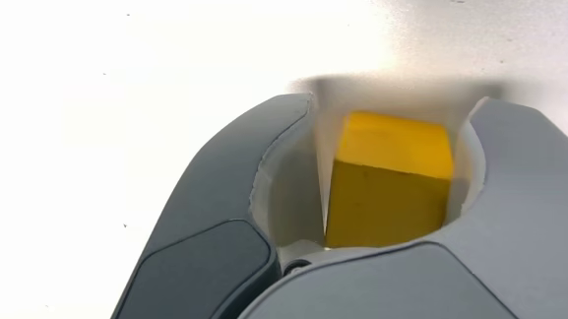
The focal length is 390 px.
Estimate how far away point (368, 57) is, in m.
0.150
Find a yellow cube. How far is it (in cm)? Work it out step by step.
Location: (392, 168)
Opposite edges: (332, 177), (448, 190)
Span in the image = √((448 - 332)² + (190 - 177)²) = 117 px
Real span ≈ 3.7 cm
Depth = focal length · real span / span in the image = 390 · 3.7 / 117 = 12.3 cm
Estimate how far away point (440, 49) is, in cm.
14.3
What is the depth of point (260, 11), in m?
0.150
